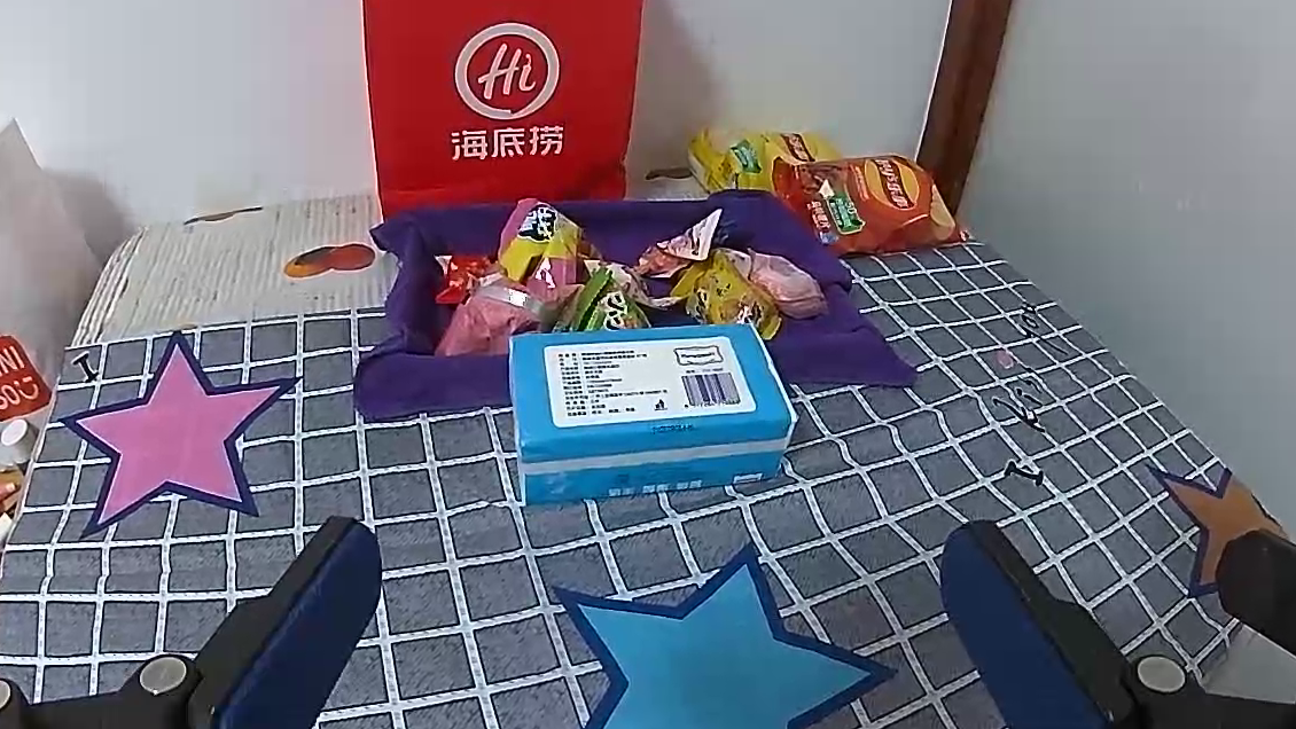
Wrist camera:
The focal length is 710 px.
> Along the image's horizontal, which way should someone push the white barcode label @ (670,377) to move it toward the pink star @ (172,439), right or left?
Left.
> With x increasing to the right across the image, is the x-coordinate of the white barcode label @ (670,377) greater than that of the pink star @ (172,439)?
Yes.
